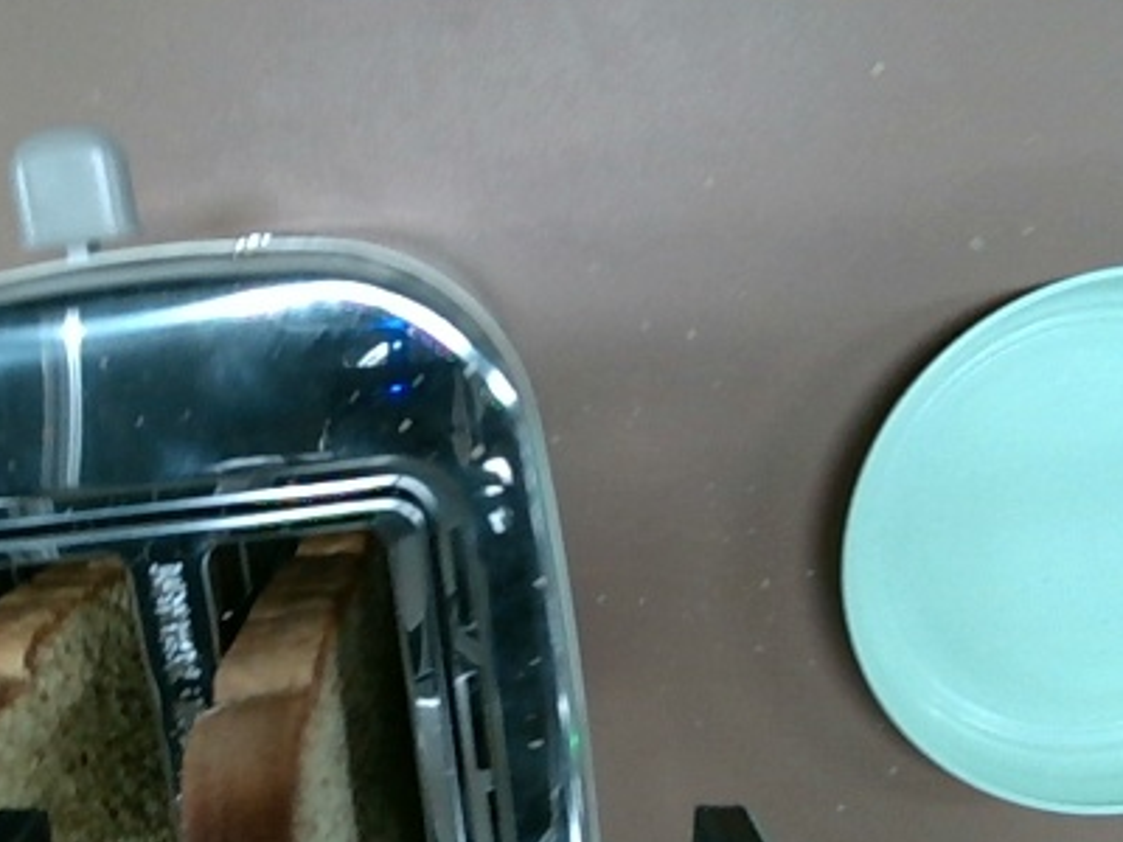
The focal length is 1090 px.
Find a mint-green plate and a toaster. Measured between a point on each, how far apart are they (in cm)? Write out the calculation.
Mint-green plate: pixel (1087, 562), depth ≈ 39.5 cm
Toaster: pixel (175, 408), depth ≈ 20.3 cm
Difference across the image ≈ 29.0 cm
Depth difference = 39.5 - 20.3 = 19.2 cm
Straight-line distance = sqrt(difference across the image^2 + depth difference^2) = sqrt(29.0^2 + 19.2^2) = 34.8 cm
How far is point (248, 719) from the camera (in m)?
0.190
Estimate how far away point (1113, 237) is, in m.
0.380
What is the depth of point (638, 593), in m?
0.402
